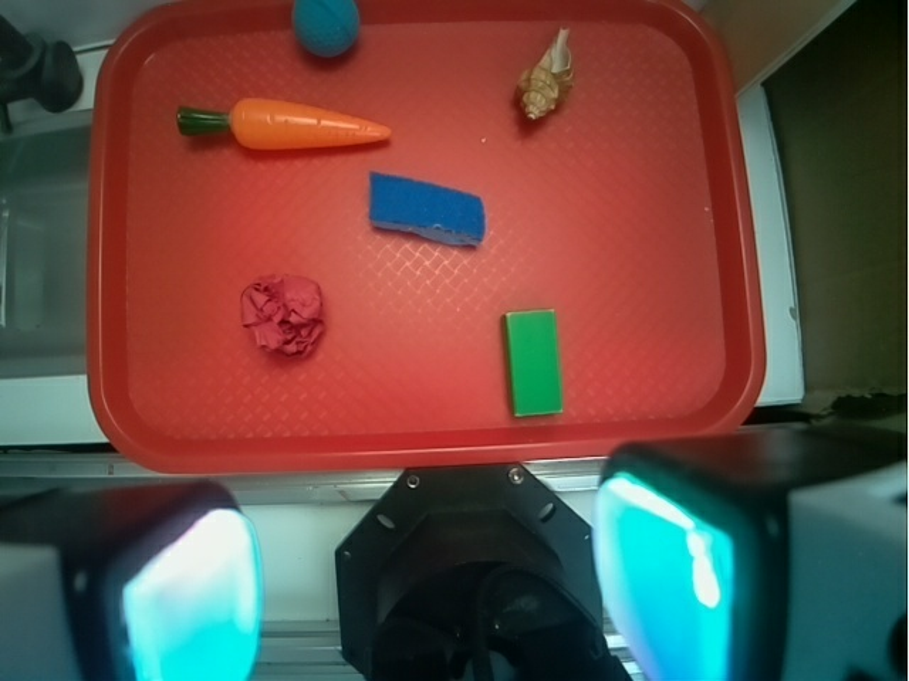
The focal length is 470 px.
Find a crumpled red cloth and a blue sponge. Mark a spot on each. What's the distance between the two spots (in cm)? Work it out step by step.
Crumpled red cloth: pixel (283, 317), depth ≈ 25.8 cm
Blue sponge: pixel (425, 207), depth ≈ 26.9 cm
Difference in the image plane ≈ 10.1 cm
Depth difference = 26.9 - 25.8 = 1.1 cm
Total distance = sqrt(difference in the image plane^2 + depth difference^2) = sqrt(10.1^2 + 1.1^2) = 10.2 cm
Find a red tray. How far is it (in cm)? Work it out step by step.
Location: (142, 369)
Edges: (90, 236), (752, 236)
Size in pixels = 752 - 90 = 662 px
Real size ≈ 38.8 cm
Depth = focal length * real size / size in pixels = 470 * 38.8 / 662 = 27.5 cm
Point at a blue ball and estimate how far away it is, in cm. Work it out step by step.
Location: (325, 24)
Edges: (294, 29), (360, 29)
Size in pixels = 360 - 294 = 66 px
Real size ≈ 3.8 cm
Depth = focal length * real size / size in pixels = 470 * 3.8 / 66 = 27.1 cm
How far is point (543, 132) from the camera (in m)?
0.279
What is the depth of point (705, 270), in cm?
27.6
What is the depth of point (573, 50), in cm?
28.2
